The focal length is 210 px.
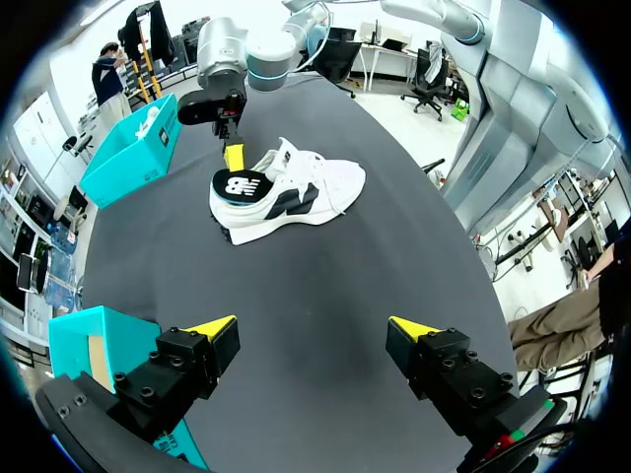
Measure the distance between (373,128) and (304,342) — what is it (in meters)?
0.593

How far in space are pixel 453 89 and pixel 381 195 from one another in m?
3.779

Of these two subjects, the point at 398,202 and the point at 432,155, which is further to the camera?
the point at 432,155

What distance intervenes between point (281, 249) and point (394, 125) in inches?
87.69

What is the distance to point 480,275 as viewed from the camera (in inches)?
13.17

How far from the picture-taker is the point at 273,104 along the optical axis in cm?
61.7

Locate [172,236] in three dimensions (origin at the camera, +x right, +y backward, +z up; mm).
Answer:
(-293, -359, 9)

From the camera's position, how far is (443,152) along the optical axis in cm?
174.6

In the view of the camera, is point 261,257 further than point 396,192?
No

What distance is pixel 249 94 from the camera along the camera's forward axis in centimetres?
68.2

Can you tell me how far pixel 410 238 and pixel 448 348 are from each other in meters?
0.336

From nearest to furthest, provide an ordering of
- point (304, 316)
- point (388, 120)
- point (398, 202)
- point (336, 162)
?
point (304, 316) → point (336, 162) → point (398, 202) → point (388, 120)

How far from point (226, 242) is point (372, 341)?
300 millimetres

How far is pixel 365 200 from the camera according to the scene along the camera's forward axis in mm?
409

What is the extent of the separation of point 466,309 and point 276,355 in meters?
0.350

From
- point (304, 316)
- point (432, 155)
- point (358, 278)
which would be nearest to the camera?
point (304, 316)

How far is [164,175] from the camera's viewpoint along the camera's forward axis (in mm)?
446

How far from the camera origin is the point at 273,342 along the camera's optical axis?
28.1cm

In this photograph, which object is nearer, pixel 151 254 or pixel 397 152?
pixel 151 254

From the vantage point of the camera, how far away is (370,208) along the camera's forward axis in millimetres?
400

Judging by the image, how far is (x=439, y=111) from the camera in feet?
6.982

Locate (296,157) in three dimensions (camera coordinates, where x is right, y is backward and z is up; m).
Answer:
(-0.027, -0.303, 0.130)

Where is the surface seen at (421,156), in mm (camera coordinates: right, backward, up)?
(1015, -1659, 806)
